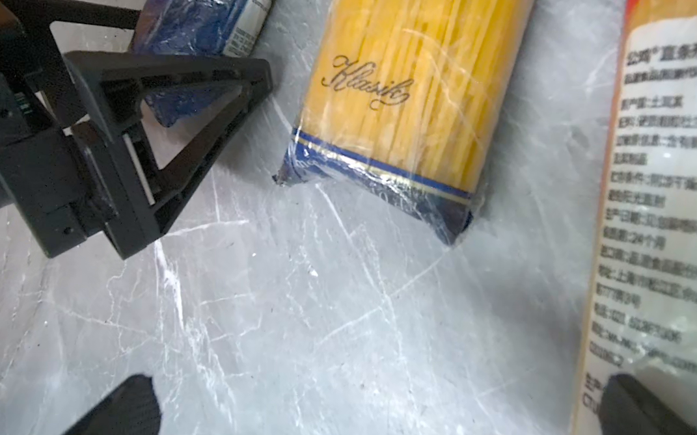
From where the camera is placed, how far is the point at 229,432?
21.1 cm

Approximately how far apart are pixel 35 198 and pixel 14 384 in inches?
9.47

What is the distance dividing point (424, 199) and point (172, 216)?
101 millimetres

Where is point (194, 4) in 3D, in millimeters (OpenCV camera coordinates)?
(-68, -89, 188)

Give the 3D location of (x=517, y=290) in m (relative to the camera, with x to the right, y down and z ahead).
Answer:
(0.054, 0.021, 0.139)

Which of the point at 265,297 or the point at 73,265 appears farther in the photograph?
the point at 73,265

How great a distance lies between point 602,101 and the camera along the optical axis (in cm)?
12.5

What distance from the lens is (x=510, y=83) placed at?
14.1 cm

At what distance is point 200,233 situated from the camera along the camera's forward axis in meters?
0.23

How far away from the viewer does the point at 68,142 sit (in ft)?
0.51

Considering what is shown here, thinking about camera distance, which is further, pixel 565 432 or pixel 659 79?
pixel 565 432

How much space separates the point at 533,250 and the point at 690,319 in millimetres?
49

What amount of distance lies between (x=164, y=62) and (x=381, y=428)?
14.3 cm

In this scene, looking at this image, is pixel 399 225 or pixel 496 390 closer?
pixel 496 390

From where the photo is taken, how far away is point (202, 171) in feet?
0.60

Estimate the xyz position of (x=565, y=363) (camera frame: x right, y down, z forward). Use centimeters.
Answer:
(6.4, 3.9, 13.0)

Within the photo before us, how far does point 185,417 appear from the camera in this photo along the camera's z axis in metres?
0.23

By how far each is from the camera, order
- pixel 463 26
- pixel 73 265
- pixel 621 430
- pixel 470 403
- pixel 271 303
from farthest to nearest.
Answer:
pixel 73 265, pixel 271 303, pixel 470 403, pixel 463 26, pixel 621 430

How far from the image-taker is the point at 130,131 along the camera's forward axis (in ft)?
0.50

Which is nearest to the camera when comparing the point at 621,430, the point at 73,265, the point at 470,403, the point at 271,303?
the point at 621,430

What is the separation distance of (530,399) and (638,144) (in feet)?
0.26

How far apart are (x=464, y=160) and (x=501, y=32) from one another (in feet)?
0.13

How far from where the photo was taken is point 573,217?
0.13 meters
